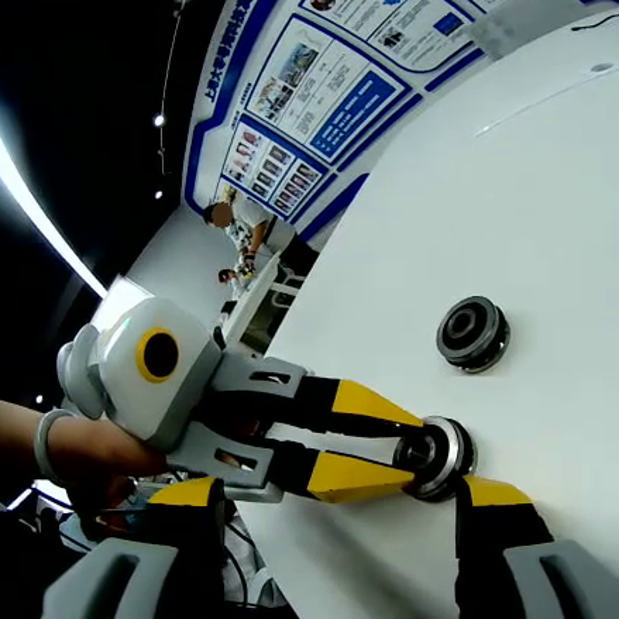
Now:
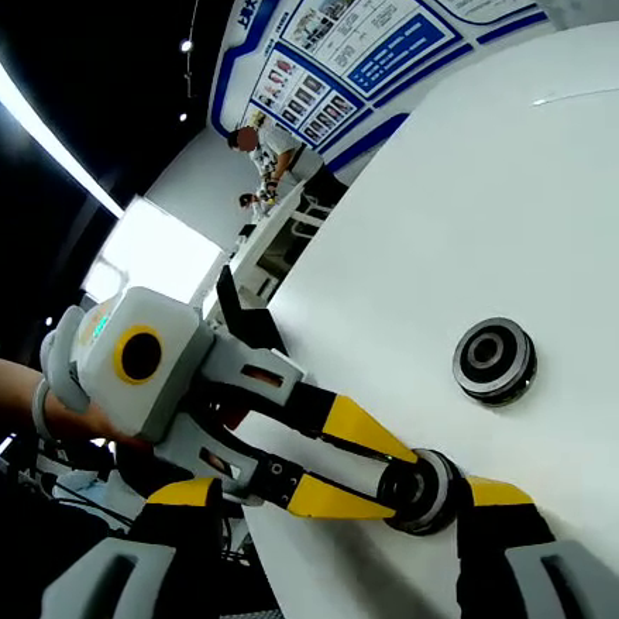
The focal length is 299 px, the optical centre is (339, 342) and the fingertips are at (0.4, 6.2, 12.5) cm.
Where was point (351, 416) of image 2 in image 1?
[357, 395]
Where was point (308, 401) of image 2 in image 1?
[315, 389]
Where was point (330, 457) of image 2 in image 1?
[342, 441]
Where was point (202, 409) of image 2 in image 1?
[213, 417]
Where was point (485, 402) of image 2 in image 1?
[468, 368]
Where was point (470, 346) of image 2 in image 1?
[448, 323]
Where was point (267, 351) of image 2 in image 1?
[271, 359]
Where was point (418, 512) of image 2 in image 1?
[433, 472]
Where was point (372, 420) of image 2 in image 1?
[378, 396]
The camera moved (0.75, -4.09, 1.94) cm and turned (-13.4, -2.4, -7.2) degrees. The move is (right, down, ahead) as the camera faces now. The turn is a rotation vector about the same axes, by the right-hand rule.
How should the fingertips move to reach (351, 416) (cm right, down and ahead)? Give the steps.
Same point in image 1: (357, 395)
Lens distortion: small
Without the rotation = (357, 395) rotated by (13.4, 2.4, 7.2) degrees = (367, 327)
Disparity in y = 327 - 416 = -89 px
Pixels from centre = 327 - 342 = -15 px
Depth = (focal length × move down - pixels from centre × move ahead) / disparity = (299 × (-4.09) - (-15) × 1.94) / (-89) = (-1222.91 - (-29.1)) / (-89) = -1193.81 / (-89) = 13.4 cm
Right of the camera = (x - centre x) × depth / focal length = (351 - 339) × 13.4 / 299 = 0.5 cm
Down from the camera = (y - centre y) × depth / focal length = (416 - 342) × 13.4 / 299 = 3.3 cm
Offset = (right, down, depth) - fingertips = (0.5, 3.3, 13.4) - (0.4, 6.2, 12.5) = (0.1, -2.9, 0.9) cm
Between the fingers? no
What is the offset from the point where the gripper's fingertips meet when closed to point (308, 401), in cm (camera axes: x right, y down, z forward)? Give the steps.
Same point in image 1: (315, 389)
Lens distortion: small
Without the rotation = (315, 389) rotated by (13.4, 2.4, 7.2) degrees = (326, 316)
Disparity in y = 316 - 401 = -85 px
Pixels from centre = 316 - 342 = -26 px
Depth = (focal length × move down - pixels from centre × move ahead) / disparity = (299 × (-4.09) - (-26) × 1.94) / (-85) = (-1222.91 - (-50.44)) / (-85) = -1172.47 / (-85) = 13.8 cm
Right of the camera = (x - centre x) × depth / focal length = (308 - 339) × 13.8 / 299 = -1.4 cm
Down from the camera = (y - centre y) × depth / focal length = (401 - 342) × 13.8 / 299 = 2.7 cm
Offset = (right, down, depth) - fingertips = (-1.4, 2.7, 13.8) - (0.4, 6.2, 12.5) = (-1.8, -3.5, 1.3) cm
Between the fingers? no
